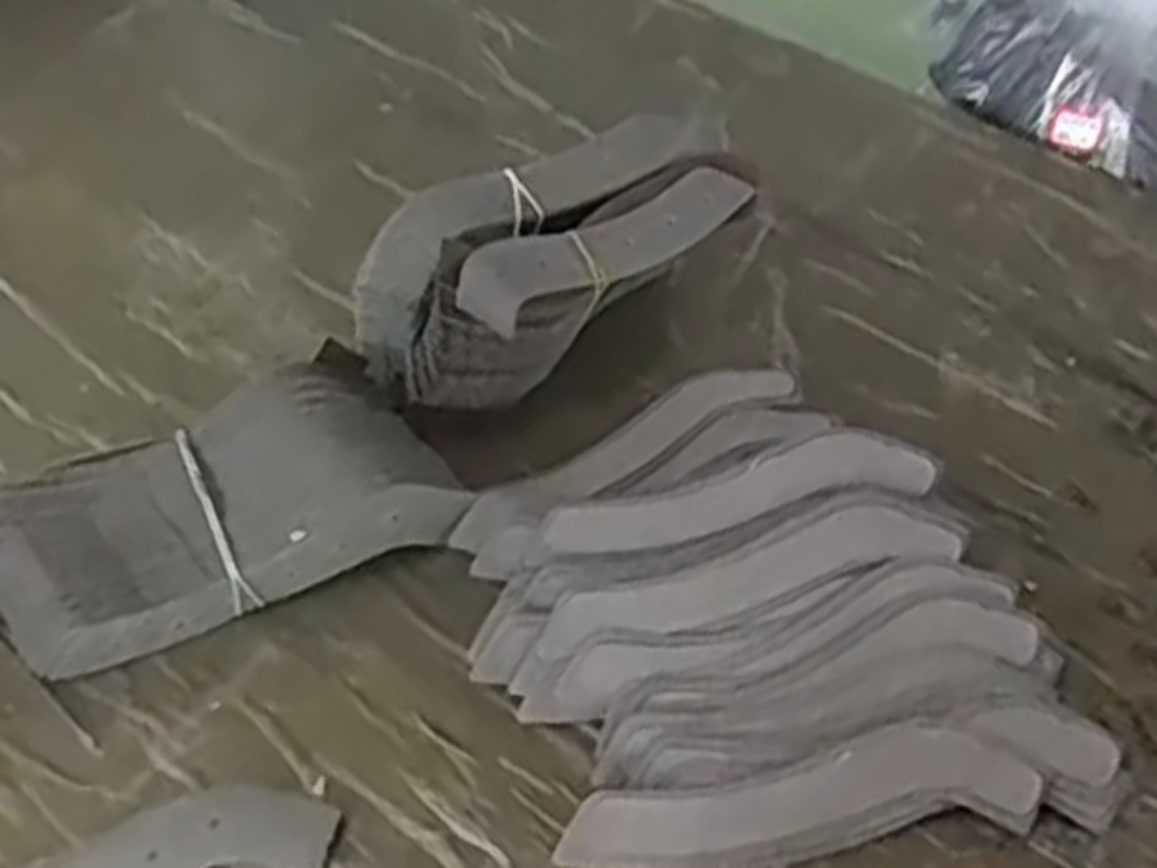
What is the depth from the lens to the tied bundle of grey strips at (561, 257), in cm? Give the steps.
Edge pixels: (380, 385), (694, 114)
True size across the view: about 17.7 cm
Size in pixels = sqrt((694 - 380)^2 + (385 - 114)^2) = 415 px
Focal length: about 1330 px
Depth = focal length * true size / size in pixels = 1330 * 17.7 / 415 = 56.7 cm
